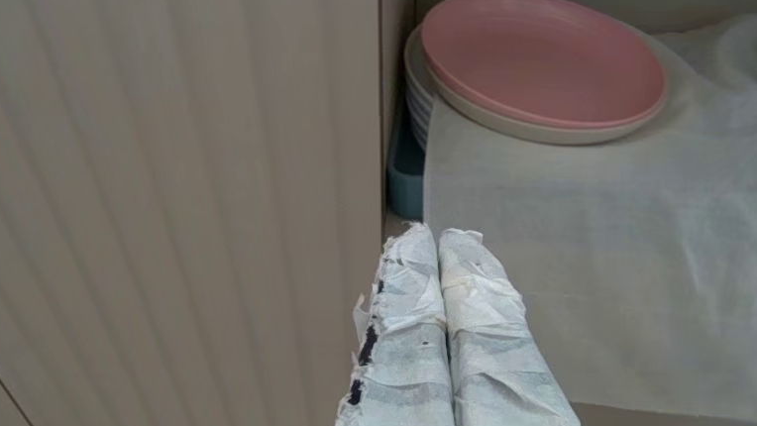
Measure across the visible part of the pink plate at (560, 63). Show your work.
True size ≈ 20.0 cm
Endpoints: (421, 34), (664, 86)
Apparent size = √((664 - 421)² + (86 - 34)²) = 249 px
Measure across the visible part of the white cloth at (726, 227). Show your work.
True size ≈ 37.5 cm
Endpoints: (711, 415), (744, 18)
Apparent size = √((744 - 711)² + (415 - 18)²) = 398 px
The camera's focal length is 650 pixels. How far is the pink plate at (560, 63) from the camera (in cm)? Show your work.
Depth = focal length × true size / apparent size = 650 × 20.0 / 249 = 52.2 cm
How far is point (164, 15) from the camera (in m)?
0.381
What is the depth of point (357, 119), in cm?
42.0
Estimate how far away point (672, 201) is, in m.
0.476
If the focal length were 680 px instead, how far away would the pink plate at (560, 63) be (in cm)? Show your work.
Depth = focal length × true size / apparent size = 680 × 20.0 / 249 = 54.6 cm
